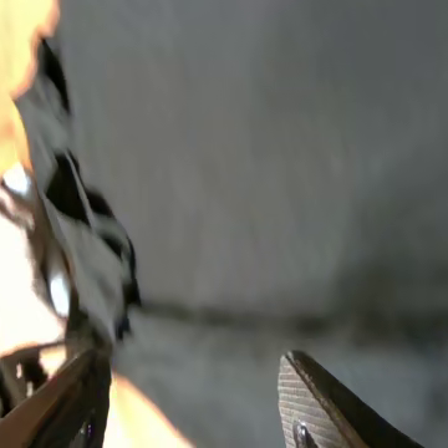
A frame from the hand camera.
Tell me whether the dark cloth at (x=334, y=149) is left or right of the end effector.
Right.
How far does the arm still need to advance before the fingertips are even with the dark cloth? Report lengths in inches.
1.9 inches.
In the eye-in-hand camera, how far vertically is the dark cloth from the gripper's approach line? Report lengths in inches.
1.6 inches up.
